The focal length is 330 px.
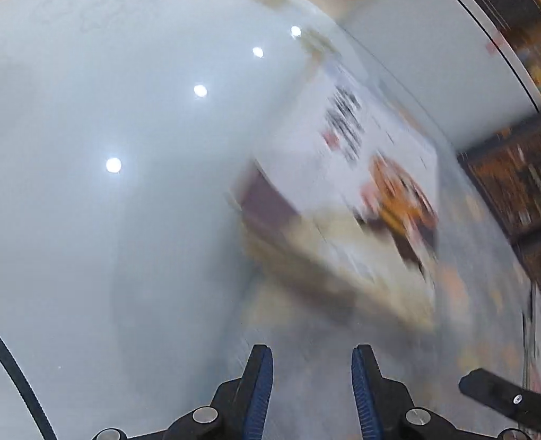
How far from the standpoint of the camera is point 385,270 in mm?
198

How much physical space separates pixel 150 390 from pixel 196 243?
85 millimetres

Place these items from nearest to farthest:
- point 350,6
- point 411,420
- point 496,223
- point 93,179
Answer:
point 411,420
point 93,179
point 350,6
point 496,223

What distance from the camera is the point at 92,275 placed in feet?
0.489

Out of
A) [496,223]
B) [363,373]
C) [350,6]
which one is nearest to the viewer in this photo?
[363,373]

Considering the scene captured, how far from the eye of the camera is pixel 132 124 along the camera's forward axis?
0.196 meters

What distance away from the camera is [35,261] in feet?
0.445

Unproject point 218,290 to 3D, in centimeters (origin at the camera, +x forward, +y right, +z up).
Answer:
(18.0, -3.0, -3.9)

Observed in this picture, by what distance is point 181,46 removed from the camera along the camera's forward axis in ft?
0.812

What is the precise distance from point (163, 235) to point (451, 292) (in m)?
0.289

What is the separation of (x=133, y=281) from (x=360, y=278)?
0.128 metres

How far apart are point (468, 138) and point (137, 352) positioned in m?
0.548

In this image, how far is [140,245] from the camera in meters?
0.169

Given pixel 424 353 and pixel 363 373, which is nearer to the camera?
pixel 363 373

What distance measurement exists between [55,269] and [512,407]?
26.9 cm

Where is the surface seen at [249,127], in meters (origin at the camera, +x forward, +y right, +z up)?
(0.246, -0.017, 0.072)

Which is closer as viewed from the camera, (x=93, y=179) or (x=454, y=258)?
(x=93, y=179)

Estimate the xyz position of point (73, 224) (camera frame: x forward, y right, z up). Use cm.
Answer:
(15.4, -10.6, 0.2)

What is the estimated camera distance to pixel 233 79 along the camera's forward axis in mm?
261

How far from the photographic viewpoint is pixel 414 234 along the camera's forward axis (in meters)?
0.230

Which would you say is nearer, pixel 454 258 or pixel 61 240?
pixel 61 240

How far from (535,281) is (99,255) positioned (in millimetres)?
729

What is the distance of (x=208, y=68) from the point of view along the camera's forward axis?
25.2cm
